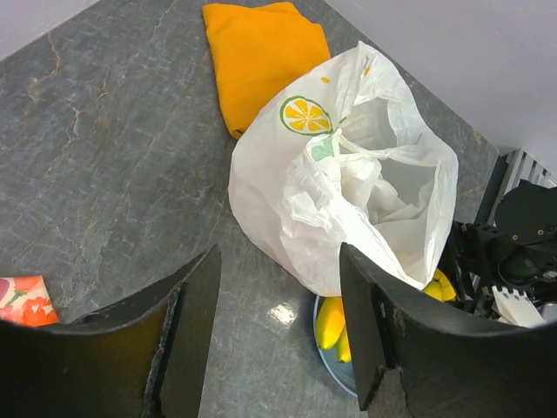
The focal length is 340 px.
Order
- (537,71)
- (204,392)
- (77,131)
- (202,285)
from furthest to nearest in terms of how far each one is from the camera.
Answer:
(537,71)
(77,131)
(204,392)
(202,285)

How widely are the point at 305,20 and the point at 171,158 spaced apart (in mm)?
357

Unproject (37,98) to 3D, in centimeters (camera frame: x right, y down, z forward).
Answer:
(-31.4, -14.2, 43.0)

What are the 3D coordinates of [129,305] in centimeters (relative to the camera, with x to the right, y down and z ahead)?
(-3.8, 2.4, 8.4)

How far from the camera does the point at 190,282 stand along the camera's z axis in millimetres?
102

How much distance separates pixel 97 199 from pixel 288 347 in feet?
1.00

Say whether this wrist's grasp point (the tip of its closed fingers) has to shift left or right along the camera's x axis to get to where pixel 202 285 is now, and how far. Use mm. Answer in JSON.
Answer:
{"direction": "left", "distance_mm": 26}

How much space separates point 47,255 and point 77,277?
41mm

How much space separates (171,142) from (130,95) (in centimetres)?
8.8

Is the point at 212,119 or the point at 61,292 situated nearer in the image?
the point at 61,292

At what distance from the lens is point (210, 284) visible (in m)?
0.13

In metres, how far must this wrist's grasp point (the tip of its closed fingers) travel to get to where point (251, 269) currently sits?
0.32

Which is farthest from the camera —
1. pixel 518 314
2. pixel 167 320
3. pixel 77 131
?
pixel 77 131

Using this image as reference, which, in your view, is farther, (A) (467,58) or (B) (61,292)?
(A) (467,58)

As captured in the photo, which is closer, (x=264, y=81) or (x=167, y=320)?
(x=167, y=320)

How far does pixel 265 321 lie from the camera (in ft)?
1.45

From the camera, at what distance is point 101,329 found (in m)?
0.06

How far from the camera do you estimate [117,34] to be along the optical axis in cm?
49.3

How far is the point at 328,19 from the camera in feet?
2.13

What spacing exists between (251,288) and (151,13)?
445mm

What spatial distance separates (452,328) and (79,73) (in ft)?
1.78

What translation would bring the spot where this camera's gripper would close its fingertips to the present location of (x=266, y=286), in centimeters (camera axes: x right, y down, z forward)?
(-2.1, 8.3, 30.8)

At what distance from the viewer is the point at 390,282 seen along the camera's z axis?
0.10 metres

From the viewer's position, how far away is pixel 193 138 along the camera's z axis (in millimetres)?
485

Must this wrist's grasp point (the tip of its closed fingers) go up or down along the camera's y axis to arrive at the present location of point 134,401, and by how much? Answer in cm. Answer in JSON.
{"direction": "down", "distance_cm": 2.0}

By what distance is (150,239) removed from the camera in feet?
1.40

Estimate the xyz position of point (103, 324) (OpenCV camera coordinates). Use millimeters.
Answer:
(-36, 23, 68)
